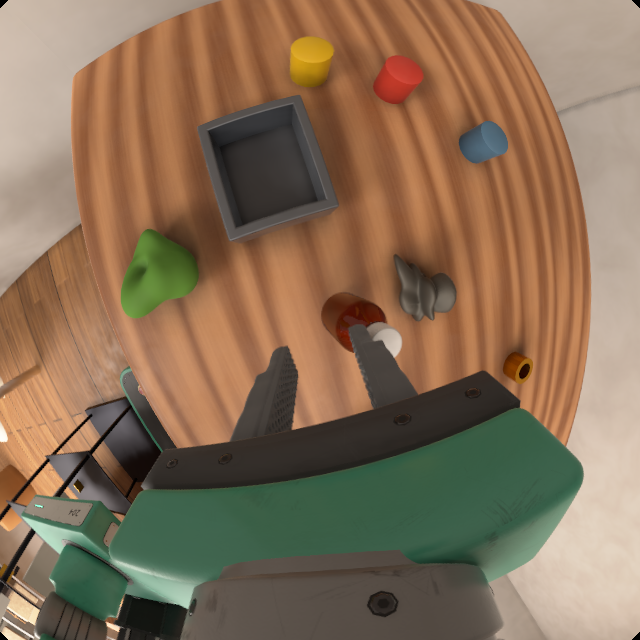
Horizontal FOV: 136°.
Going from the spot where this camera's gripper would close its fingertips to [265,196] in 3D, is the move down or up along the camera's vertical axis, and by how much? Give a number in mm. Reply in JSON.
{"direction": "up", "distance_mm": 146}

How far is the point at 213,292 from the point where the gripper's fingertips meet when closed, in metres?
0.153

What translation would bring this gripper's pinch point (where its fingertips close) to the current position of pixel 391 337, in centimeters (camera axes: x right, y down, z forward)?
(4.9, -1.0, 0.1)

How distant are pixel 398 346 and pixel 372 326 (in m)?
0.024

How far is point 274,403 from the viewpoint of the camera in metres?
0.115

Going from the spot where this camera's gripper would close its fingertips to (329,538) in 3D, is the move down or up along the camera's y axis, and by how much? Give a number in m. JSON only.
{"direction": "down", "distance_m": 0.017}

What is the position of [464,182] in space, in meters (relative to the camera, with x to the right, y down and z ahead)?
(0.179, -0.170, 0.270)

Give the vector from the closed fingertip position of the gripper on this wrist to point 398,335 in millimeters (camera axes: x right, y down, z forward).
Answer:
(54, -11, 2)

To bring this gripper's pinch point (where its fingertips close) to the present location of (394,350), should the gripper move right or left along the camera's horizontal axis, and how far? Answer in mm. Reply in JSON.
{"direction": "right", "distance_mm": 52}

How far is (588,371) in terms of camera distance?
1.255 metres

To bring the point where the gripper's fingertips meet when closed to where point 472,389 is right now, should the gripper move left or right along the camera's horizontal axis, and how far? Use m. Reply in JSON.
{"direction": "right", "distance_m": 0.040}

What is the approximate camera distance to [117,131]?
205 millimetres

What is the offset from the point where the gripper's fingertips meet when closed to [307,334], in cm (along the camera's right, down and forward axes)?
(-1.5, -0.6, 10.9)

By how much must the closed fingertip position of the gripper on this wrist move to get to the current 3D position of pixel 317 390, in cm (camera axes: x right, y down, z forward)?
(-0.5, 6.2, 12.7)

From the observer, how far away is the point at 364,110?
0.238m

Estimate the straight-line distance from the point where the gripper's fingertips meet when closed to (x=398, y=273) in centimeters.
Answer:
13.8

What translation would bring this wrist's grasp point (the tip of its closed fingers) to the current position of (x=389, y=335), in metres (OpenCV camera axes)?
(0.047, -0.011, 0.000)

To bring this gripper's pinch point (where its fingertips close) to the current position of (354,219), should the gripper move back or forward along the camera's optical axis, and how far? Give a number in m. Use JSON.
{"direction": "forward", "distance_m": 0.085}
